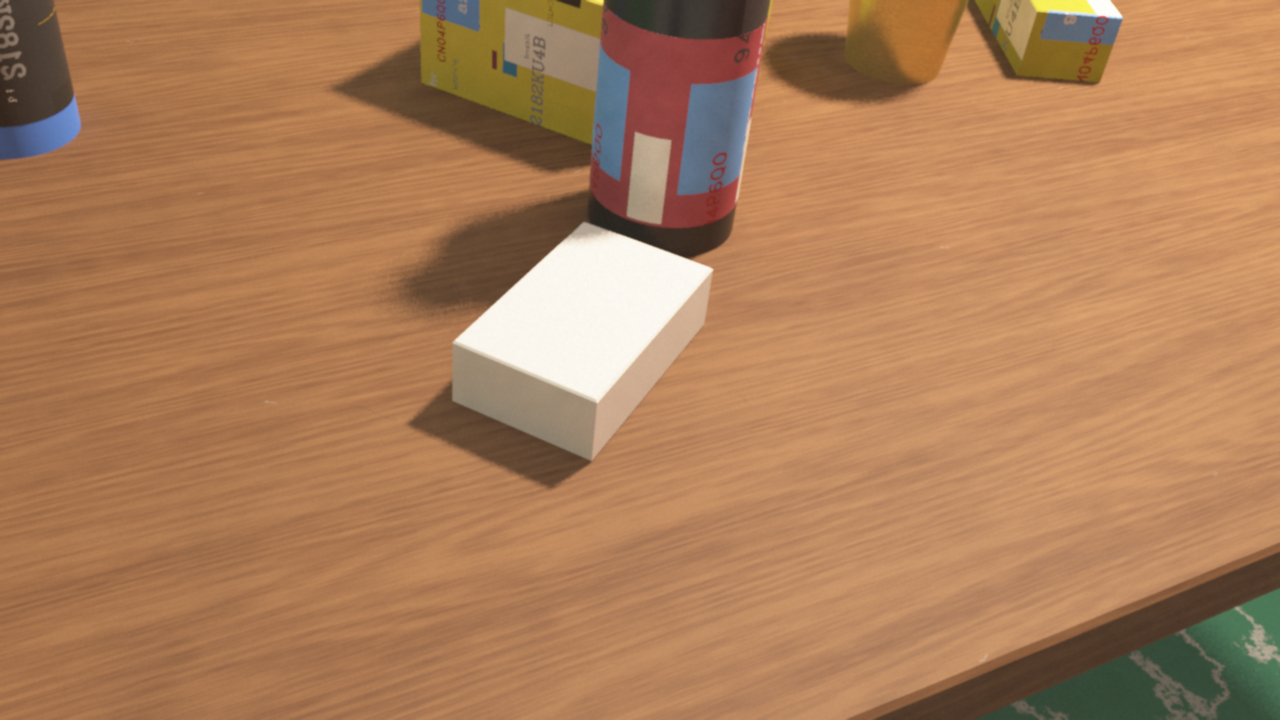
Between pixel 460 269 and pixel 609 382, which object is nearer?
pixel 609 382

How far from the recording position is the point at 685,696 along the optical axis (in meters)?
0.334

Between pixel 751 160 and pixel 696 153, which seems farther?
pixel 751 160

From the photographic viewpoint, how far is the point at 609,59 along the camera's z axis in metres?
0.461

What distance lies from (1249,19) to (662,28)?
50.9 centimetres

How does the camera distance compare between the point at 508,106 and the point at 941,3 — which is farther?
the point at 941,3

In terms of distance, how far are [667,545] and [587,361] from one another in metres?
0.067

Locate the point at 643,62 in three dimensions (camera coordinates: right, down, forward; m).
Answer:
(0.001, -0.110, 0.448)

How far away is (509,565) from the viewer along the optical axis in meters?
0.365

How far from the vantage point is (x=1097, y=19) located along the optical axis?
2.122 ft

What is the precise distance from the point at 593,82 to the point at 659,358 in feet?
0.566

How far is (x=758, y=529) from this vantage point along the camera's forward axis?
38.6cm

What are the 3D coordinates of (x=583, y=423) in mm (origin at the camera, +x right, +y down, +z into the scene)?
(-18, 21, 394)

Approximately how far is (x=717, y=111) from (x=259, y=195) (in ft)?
0.642

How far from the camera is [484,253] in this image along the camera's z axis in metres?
0.490

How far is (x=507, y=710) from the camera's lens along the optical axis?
1.068 ft

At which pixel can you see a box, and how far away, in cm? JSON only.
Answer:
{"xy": [581, 339], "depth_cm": 40.8}

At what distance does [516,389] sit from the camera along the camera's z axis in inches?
15.74
